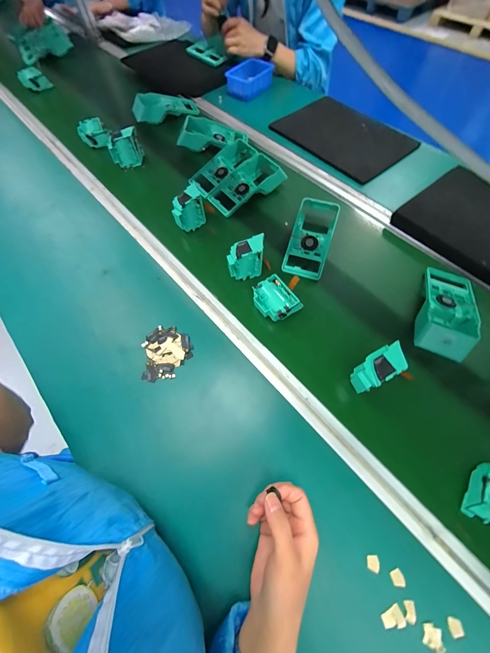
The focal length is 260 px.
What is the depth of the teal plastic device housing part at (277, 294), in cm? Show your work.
Edge pixels: (259, 281), (288, 317)
Real span ≈ 8.3 cm
Apparent span = sqrt((288 - 259)^2 + (317 - 281)^2) = 46 px
Distance = focal length * real span / apparent span = 260 * 8.3 / 46 = 46.9 cm
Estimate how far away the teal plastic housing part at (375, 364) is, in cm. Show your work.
Edge pixels: (351, 384), (404, 354)
Real span ≈ 9.2 cm
Apparent span = sqrt((404 - 351)^2 + (384 - 354)^2) = 61 px
Distance = focal length * real span / apparent span = 260 * 9.2 / 61 = 39.2 cm
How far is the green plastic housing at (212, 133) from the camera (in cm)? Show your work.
Edge pixels: (185, 118), (247, 143)
Real span ≈ 18.2 cm
Apparent span = sqrt((247 - 185)^2 + (143 - 118)^2) = 67 px
Distance = focal length * real span / apparent span = 260 * 18.2 / 67 = 70.6 cm
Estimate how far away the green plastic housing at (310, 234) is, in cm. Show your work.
Edge pixels: (322, 200), (299, 277)
Real span ≈ 16.6 cm
Apparent span = sqrt((322 - 299)^2 + (277 - 200)^2) = 80 px
Distance = focal length * real span / apparent span = 260 * 16.6 / 80 = 54.0 cm
